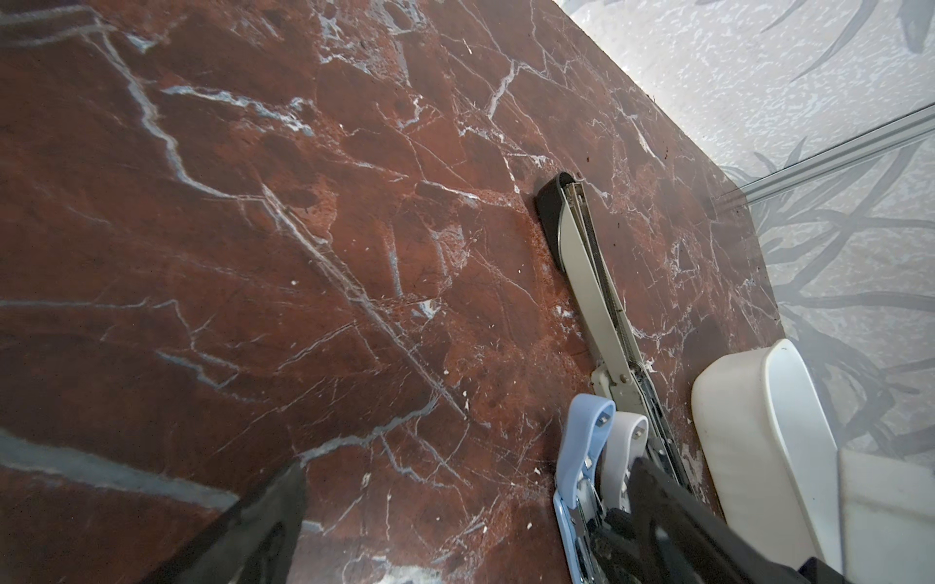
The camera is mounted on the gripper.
Along the direction of approach, how far does the white tub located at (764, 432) lie ahead of the tips? (Unit: centimeters)

11.9 centimeters

In this picture, the white tub is left of the gripper or right?

right

